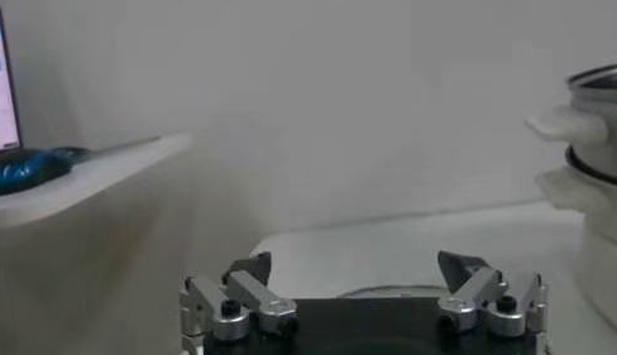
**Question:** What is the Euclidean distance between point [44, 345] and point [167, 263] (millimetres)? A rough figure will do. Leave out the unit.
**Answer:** 379

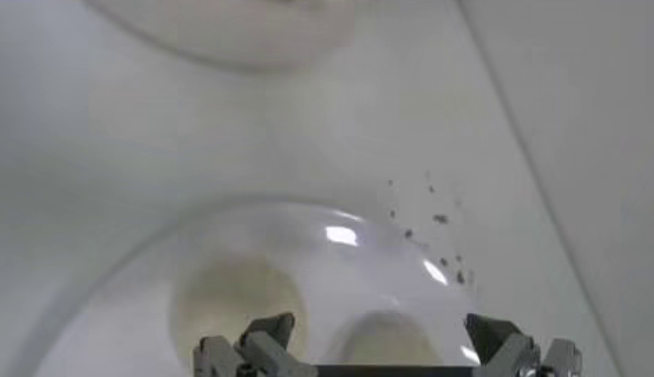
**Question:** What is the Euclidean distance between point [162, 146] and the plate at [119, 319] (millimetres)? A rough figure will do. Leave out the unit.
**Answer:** 123

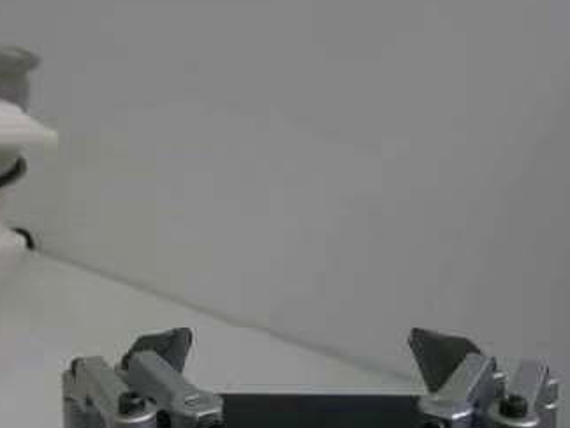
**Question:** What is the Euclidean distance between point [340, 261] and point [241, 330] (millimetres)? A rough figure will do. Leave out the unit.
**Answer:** 123

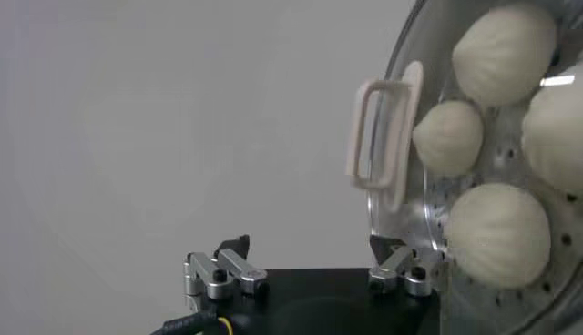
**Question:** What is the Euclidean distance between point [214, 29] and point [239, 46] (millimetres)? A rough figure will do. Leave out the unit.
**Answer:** 53

